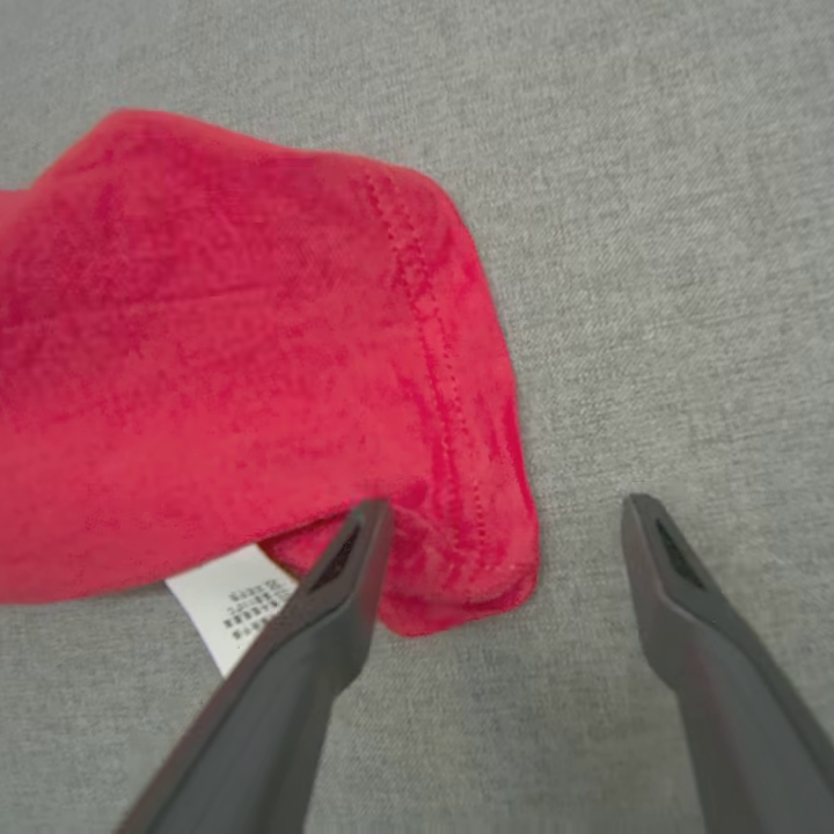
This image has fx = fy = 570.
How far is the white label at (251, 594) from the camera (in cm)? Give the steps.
True size ≈ 2.2 cm
Endpoints: (196, 628), (287, 573)
Apparent size = √((287 − 196)² + (628 − 573)²) = 106 px
Distance from the camera = focal length × true size ÷ apparent size = 570 × 2.2 ÷ 106 = 11.8 cm
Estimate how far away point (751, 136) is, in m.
0.112
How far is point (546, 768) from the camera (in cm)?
10.6
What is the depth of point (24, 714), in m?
0.136
